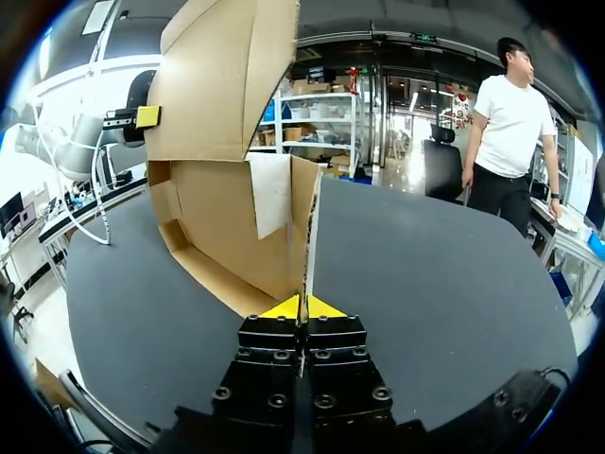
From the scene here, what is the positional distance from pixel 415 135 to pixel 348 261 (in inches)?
178.22

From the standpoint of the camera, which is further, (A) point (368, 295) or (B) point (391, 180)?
(B) point (391, 180)

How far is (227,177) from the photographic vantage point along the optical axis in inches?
6.20

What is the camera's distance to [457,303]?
0.520 ft

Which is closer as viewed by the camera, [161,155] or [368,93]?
[161,155]

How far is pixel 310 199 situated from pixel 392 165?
15.047 feet

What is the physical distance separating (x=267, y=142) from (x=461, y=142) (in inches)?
120.23

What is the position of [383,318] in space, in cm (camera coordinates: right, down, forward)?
(7.3, 8.4, 15.9)

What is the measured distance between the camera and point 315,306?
0.326ft

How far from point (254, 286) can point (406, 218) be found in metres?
0.302

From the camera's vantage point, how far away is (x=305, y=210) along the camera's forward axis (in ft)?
0.365

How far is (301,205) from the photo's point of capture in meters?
0.112

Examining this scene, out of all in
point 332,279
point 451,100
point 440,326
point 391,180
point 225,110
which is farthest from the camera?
point 391,180

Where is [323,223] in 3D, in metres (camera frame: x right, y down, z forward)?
(0.033, -0.006, 0.332)

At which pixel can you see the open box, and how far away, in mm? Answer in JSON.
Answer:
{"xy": [222, 202], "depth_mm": 175}

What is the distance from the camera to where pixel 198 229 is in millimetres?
227

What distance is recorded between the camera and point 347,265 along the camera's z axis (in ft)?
0.760

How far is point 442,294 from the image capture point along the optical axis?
174 mm
